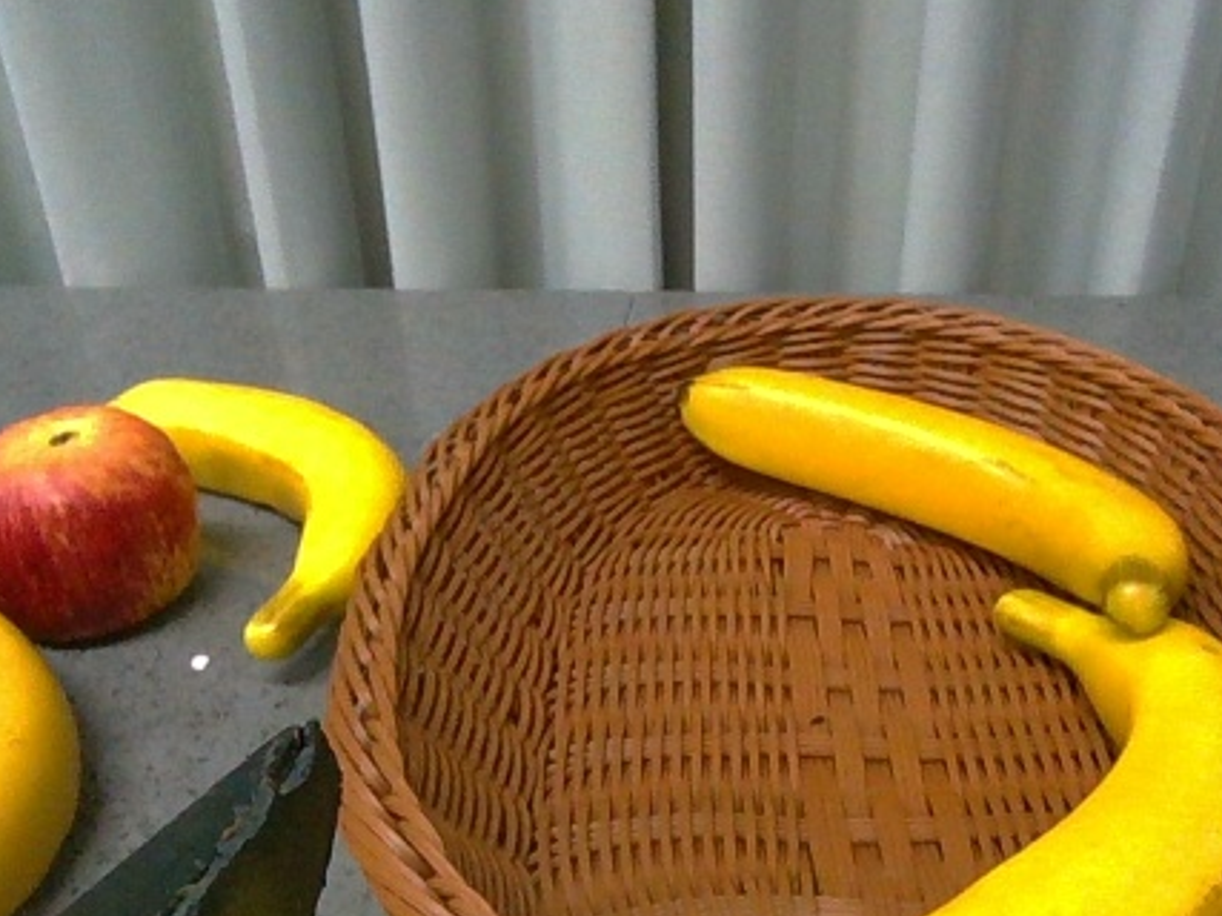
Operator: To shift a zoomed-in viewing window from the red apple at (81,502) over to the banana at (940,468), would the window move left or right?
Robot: right
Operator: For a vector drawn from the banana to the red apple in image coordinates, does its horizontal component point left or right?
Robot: left
